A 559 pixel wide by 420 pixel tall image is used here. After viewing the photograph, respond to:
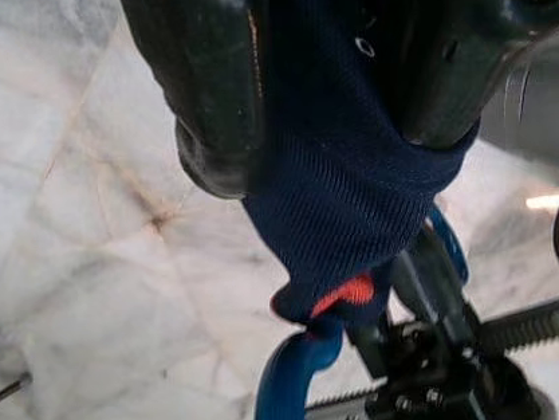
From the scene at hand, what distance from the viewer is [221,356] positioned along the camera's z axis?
1.251 meters

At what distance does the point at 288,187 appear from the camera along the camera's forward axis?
0.093 metres

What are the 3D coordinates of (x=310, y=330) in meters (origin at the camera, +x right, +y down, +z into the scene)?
(0.007, 0.028, 0.121)

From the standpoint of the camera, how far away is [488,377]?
191mm

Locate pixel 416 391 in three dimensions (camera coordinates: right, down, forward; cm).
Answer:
(4.9, 6.5, 18.9)

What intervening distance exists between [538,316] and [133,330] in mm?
1083

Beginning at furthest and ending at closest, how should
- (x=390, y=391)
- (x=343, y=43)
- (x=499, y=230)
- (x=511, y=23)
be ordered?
(x=499, y=230)
(x=390, y=391)
(x=343, y=43)
(x=511, y=23)

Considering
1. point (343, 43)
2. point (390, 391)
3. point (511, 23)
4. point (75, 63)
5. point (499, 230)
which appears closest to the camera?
point (511, 23)

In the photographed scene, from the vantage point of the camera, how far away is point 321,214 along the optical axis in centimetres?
9.4

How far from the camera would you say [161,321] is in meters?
1.176

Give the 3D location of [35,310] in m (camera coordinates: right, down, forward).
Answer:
(-0.519, 0.215, 1.135)

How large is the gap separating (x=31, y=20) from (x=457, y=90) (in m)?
0.888

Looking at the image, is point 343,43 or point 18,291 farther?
point 18,291

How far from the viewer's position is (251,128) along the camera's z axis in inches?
2.85

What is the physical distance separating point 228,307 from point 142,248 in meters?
0.236

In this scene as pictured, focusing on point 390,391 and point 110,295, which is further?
point 110,295

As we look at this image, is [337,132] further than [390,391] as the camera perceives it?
No

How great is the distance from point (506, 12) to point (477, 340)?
0.178 m

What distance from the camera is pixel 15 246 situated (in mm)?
1040

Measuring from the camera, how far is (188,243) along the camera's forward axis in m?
1.059

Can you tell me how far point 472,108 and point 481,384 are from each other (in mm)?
143

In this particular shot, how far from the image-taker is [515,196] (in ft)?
3.442
